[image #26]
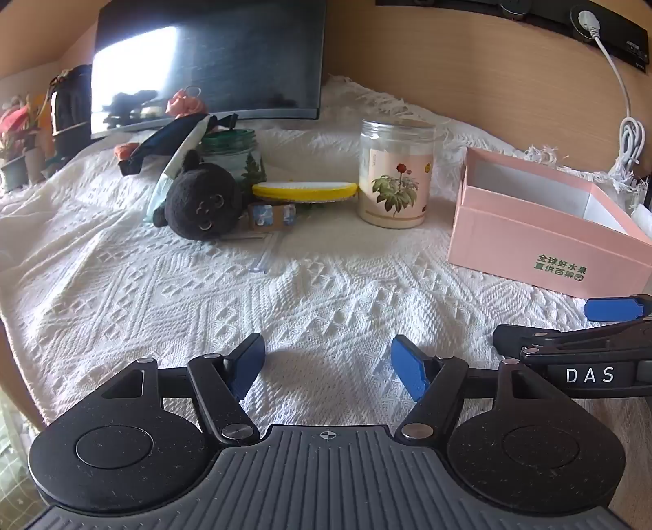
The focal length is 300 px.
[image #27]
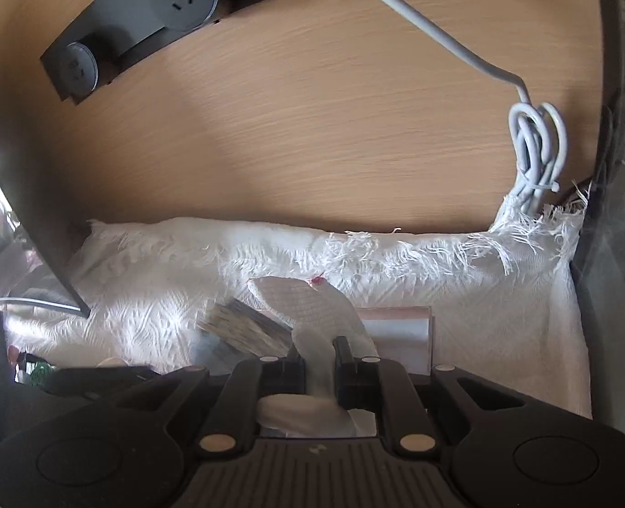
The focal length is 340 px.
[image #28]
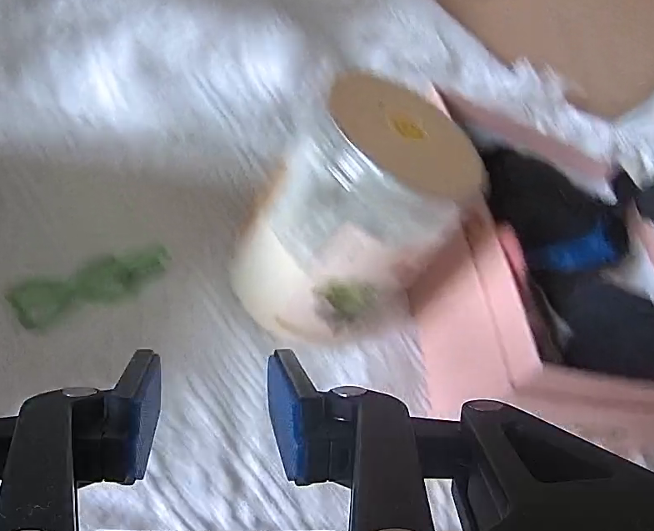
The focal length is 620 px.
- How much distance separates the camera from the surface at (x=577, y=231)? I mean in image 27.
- I'd estimate 0.219 m.
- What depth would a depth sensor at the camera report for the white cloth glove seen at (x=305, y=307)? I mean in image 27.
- The camera is 0.140 m from the white cloth glove seen at (x=305, y=307).
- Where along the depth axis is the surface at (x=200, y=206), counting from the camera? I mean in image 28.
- Maybe 0.300 m.
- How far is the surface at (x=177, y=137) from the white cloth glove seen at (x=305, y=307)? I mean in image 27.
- About 0.275 m, straight-line.
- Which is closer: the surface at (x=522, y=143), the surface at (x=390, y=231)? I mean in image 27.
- That would be the surface at (x=522, y=143).
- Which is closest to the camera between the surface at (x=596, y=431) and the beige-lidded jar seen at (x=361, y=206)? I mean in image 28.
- The beige-lidded jar seen at (x=361, y=206) is nearer the lens.
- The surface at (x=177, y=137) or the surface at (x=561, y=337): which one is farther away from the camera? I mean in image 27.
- Looks like the surface at (x=177, y=137).
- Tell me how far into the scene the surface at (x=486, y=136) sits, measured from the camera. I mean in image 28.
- Close to 0.399 m.
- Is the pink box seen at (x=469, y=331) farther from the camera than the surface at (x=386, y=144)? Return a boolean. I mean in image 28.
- True
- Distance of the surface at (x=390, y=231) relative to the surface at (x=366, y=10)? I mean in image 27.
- It comes to 0.217 m.
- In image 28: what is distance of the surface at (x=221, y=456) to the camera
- It's 0.234 m away.
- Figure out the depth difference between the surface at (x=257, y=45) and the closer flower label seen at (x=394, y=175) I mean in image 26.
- Around 0.108 m, I think.
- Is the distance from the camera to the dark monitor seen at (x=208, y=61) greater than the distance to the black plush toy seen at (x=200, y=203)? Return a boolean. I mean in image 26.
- True
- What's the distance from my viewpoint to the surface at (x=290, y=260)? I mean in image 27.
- The surface at (x=290, y=260) sits about 0.345 m away.
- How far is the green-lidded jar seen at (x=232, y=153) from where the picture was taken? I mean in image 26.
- About 0.312 m from the camera.
